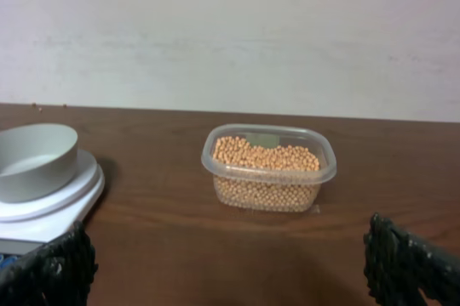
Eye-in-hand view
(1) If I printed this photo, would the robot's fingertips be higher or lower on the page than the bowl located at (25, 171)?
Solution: lower
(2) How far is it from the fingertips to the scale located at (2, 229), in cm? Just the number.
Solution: 30.7
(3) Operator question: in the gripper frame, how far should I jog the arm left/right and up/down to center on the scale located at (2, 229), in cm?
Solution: left by 23.5 / down by 12.4
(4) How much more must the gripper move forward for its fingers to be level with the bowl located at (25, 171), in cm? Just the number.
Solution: 16.7
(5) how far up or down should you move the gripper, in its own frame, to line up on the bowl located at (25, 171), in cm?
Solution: down by 6.1
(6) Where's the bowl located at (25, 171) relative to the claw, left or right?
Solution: left
